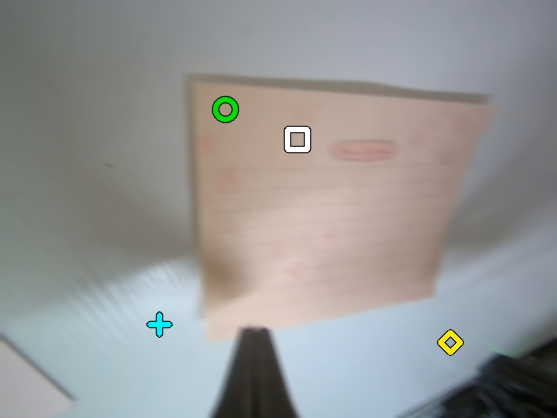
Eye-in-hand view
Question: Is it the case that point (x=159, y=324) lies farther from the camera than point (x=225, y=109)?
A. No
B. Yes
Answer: B.

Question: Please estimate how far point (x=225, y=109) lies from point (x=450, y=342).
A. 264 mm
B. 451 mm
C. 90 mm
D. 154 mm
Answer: A.

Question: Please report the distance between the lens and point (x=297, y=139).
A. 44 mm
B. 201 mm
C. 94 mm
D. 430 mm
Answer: C.

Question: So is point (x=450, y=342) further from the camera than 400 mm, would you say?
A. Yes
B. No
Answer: B.

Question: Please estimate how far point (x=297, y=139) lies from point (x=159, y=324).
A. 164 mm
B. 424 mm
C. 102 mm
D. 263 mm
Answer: C.

